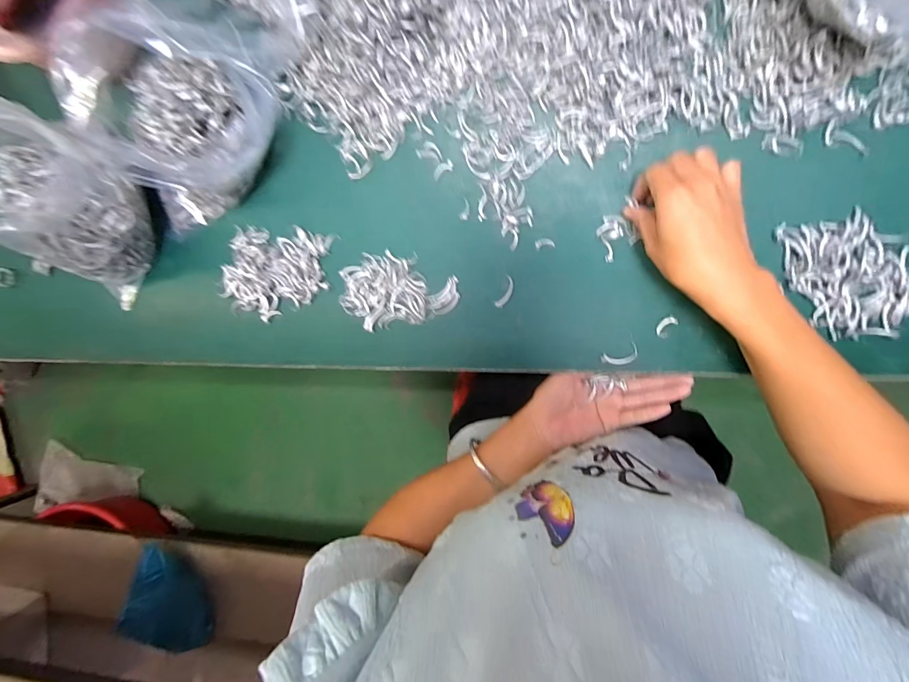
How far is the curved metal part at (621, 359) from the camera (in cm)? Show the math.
Opposite edges: (601, 361), (636, 345)
Actual span ≈ 3.5 cm
Apparent span = √((636 − 601)² + (361 − 345)²) = 38 px
Focal length ≈ 380 px
Distance from the camera = focal length × actual span / apparent span = 380 × 3.5 / 38 = 35.0 cm
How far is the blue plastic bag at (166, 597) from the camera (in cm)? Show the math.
Opposite edges: (184, 554), (152, 647)
Actual span ≈ 23.8 cm
Apparent span = √((184 − 152)² + (647 − 554)²) = 98 px
Distance from the camera = focal length × actual span / apparent span = 380 × 23.8 / 98 = 92.3 cm
